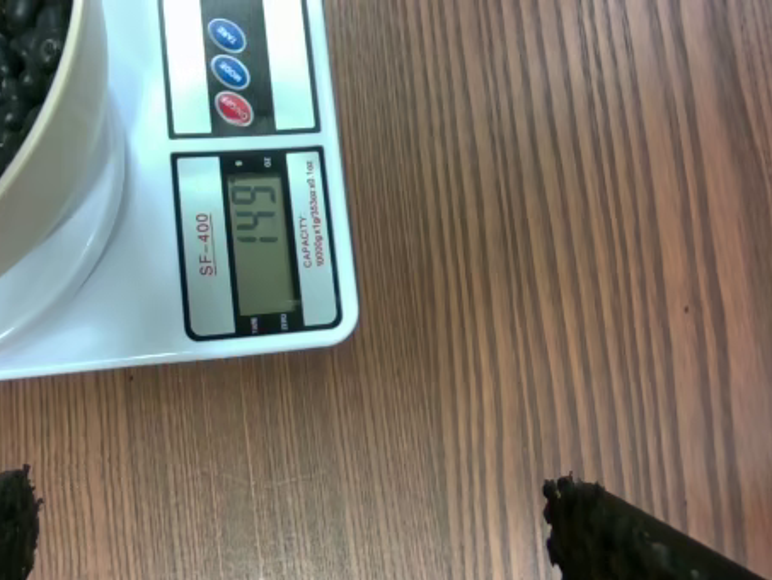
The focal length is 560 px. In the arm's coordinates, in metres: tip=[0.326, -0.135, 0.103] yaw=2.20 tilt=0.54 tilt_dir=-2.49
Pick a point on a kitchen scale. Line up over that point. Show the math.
Kitchen scale: at (193, 266)
Spot straight below the gripper: (308, 421)
Error right in the picture ≈ -0.041 m
Error up in the picture ≈ 0.056 m
Picture right, in the arm's axes = (cos(yaw), sin(yaw)) = (cos(2.20), sin(2.20)) = (-0.589, 0.808)
Picture up, in the arm's axes = (-sin(yaw), cos(yaw)) = (-0.808, -0.589)
Move = error right × picture right + error up × picture up = -0.041 × (-0.589, 0.808) + 0.056 × (-0.808, -0.589) = (-0.021, -0.066) m
Target = tip + move = (0.326, -0.135) + (-0.021, -0.066) = (0.305, -0.201) m
Distance to move = √((-0.021)² + (-0.066)²) = 0.069 m
Lined up before the move (within 0.02 m)? 0.069 ≥ 0.02, so no
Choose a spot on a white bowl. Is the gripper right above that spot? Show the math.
White bowl: at (26, 203)
Spot straight below the gripper: (308, 421)
Error right in the picture ≈ -0.061 m
Error up in the picture ≈ 0.058 m
Picture right, in the arm's axes = (cos(yaw), sin(yaw)) = (cos(2.20), sin(2.20)) = (-0.589, 0.808)
Picture up, in the arm's axes = (-sin(yaw), cos(yaw)) = (-0.808, -0.589)
Move = error right × picture right + error up × picture up = -0.061 × (-0.589, 0.808) + 0.058 × (-0.808, -0.589) = (-0.011, -0.083) m
Target = tip + move = (0.326, -0.135) + (-0.011, -0.083) = (0.315, -0.218) m
Distance to move = √((-0.011)² + (-0.083)²) = 0.084 m
Lined up (within 0.02 m)? 0.084 ≥ 0.02, so no
